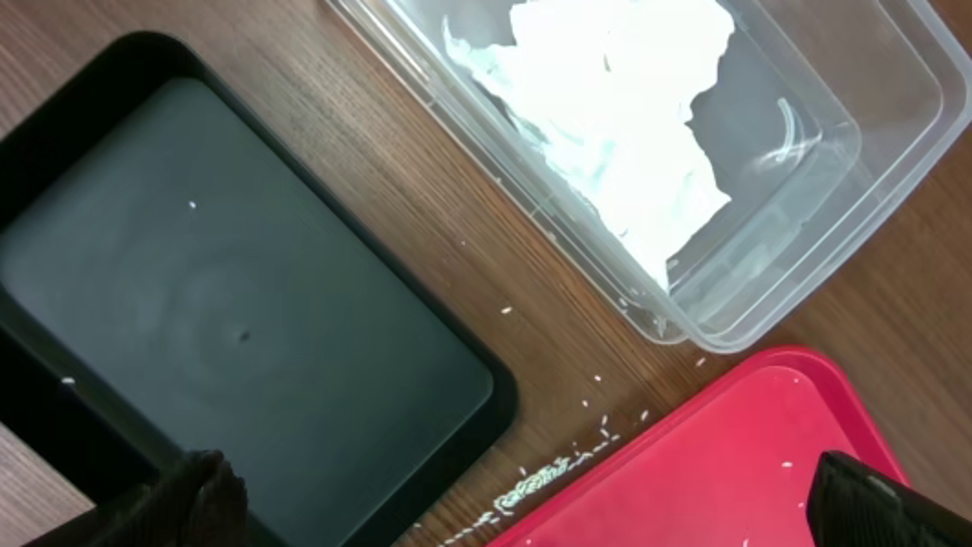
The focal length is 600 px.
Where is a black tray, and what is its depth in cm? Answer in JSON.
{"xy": [182, 313], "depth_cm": 32.0}
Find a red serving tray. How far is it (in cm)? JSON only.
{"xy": [678, 524], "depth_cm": 36.3}
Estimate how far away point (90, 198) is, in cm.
31.2
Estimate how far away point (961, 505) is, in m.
0.40
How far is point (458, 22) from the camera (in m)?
0.34
